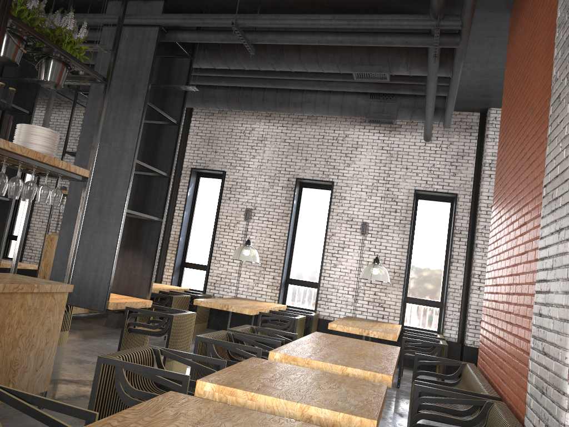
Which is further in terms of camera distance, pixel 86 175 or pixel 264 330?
pixel 264 330

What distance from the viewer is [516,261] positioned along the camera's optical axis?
4.03 metres

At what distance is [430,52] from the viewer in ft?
19.6

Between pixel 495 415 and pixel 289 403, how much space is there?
5.29 ft

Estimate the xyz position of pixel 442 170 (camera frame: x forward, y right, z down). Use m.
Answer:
(9.59, 3.07, -0.64)

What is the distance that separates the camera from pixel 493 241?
5426 mm

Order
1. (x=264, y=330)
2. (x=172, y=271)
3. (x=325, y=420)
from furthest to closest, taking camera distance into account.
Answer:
(x=172, y=271) > (x=264, y=330) > (x=325, y=420)

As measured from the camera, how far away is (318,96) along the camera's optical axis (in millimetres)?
8708

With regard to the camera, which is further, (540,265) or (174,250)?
(174,250)

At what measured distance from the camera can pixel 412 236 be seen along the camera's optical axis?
9.75 metres

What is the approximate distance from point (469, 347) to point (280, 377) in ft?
21.5

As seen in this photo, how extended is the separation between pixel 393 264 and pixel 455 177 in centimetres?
207

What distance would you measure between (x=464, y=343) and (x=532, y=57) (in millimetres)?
6001

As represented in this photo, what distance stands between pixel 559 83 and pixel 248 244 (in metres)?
6.32

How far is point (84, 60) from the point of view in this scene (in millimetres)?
8053

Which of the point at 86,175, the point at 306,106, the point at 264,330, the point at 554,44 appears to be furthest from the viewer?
the point at 306,106

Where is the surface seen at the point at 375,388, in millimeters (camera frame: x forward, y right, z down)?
(3248, 603, 1219)

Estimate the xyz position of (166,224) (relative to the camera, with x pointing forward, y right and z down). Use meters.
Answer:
(10.83, -2.60, 0.47)

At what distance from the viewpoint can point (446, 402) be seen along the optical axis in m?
3.66

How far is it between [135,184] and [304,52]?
9.96 ft

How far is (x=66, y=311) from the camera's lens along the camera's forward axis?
667 cm

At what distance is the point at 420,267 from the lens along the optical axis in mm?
9691

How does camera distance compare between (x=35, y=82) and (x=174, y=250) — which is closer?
(x=35, y=82)
